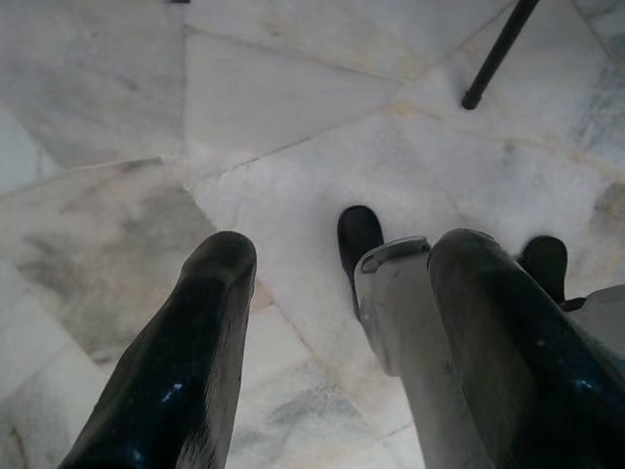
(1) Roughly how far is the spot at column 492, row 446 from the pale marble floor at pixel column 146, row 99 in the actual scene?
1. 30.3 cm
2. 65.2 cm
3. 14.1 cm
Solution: 2
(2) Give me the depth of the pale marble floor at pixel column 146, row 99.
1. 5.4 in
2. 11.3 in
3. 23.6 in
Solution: 3
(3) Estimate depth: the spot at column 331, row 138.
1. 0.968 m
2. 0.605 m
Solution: 2
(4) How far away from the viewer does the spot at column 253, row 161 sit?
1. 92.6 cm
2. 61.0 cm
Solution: 2
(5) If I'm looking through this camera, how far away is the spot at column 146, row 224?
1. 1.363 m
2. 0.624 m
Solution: 2
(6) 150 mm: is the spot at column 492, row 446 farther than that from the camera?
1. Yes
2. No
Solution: 2
